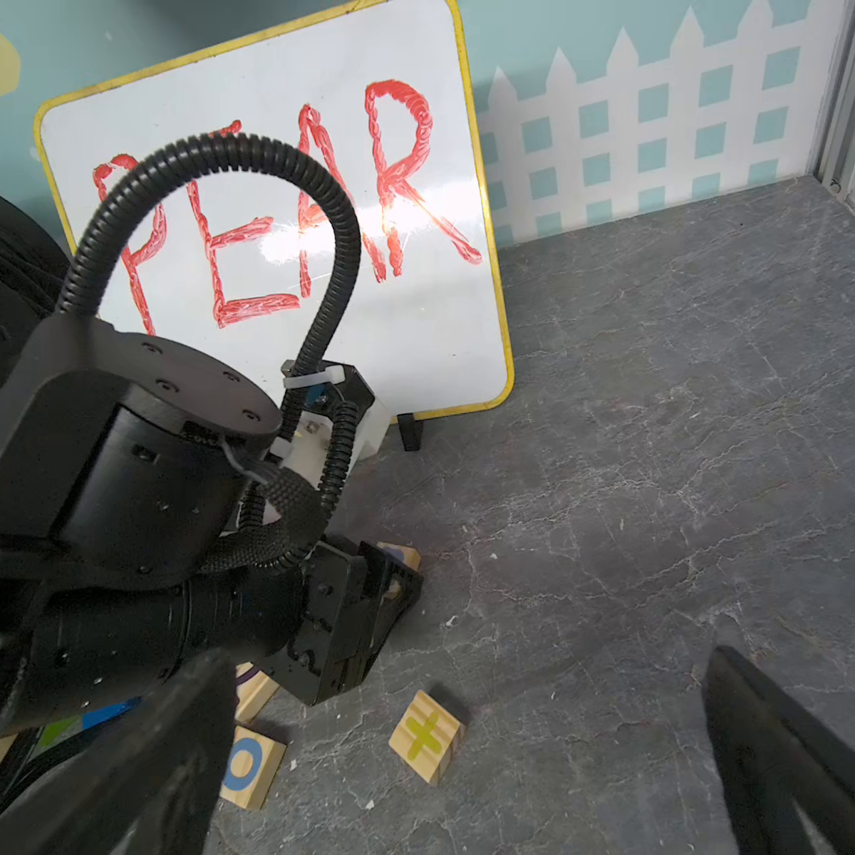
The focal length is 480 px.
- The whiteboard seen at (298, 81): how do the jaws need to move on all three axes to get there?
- left: 5.1 inches; up: 5.3 inches; forward: 13.8 inches
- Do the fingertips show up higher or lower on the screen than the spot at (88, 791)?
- higher
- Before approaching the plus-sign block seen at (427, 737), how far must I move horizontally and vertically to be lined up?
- left: 1.0 inches; down: 6.7 inches
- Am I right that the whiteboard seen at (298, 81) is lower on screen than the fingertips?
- no
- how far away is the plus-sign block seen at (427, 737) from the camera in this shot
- about 10.0 inches
